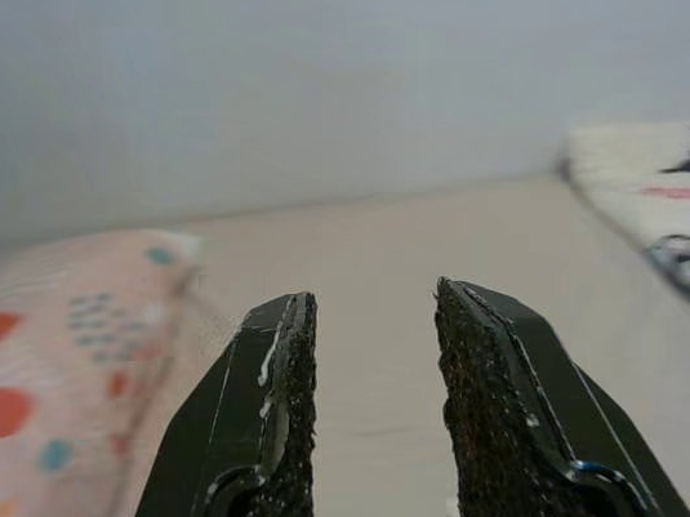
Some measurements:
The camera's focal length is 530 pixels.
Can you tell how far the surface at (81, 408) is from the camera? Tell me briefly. Maybe 52.6 cm.
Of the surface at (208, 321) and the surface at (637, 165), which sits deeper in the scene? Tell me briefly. Looks like the surface at (637, 165).
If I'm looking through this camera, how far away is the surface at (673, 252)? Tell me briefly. Close to 77.3 cm.
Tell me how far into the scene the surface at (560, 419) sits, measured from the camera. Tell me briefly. Roughly 6.4 cm from the viewpoint.
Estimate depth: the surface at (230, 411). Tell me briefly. Around 6.7 cm.
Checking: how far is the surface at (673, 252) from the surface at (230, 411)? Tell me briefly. My estimate is 85.9 cm.
